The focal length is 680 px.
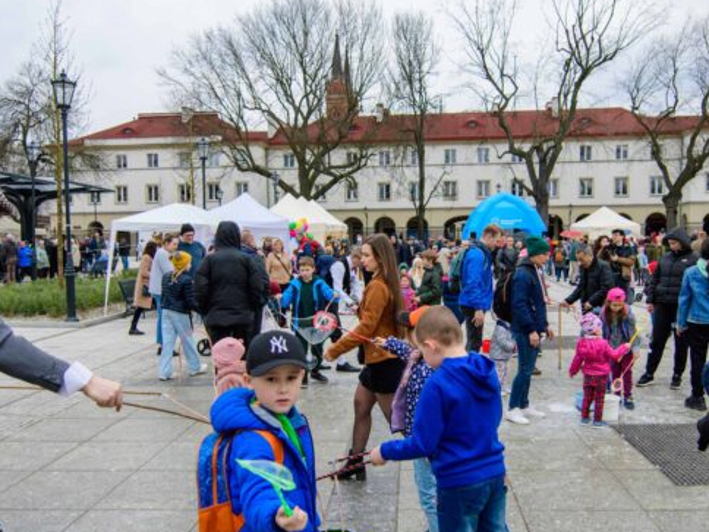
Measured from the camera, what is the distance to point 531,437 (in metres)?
6.35

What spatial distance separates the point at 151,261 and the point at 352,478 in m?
8.36

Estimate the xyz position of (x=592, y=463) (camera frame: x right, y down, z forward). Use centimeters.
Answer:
(200, 166, 557)

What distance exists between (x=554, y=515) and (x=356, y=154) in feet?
163

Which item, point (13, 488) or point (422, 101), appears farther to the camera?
point (422, 101)

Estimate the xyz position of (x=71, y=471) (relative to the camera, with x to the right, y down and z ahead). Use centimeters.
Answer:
(-232, 169, 571)

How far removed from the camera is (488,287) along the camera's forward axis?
27.0 feet

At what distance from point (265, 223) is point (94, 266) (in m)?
13.3

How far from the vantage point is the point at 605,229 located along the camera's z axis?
93.6 ft

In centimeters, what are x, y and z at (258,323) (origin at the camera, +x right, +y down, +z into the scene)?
(-121, 73, 872)

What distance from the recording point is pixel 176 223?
18340 millimetres

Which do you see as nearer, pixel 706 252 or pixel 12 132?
pixel 706 252

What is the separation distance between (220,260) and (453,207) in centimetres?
5763

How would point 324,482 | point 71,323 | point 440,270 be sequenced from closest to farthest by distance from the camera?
point 324,482, point 440,270, point 71,323

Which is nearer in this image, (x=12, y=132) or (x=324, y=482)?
(x=324, y=482)

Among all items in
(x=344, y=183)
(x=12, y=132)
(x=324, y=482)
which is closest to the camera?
(x=324, y=482)

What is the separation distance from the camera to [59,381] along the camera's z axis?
2456 millimetres

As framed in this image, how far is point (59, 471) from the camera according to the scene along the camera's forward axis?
5.72 meters

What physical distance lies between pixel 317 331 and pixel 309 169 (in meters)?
38.8

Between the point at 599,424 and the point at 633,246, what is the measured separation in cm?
2008

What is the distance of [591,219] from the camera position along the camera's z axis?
99.4 ft

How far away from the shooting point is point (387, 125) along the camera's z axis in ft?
161

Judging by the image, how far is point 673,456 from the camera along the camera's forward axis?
568cm
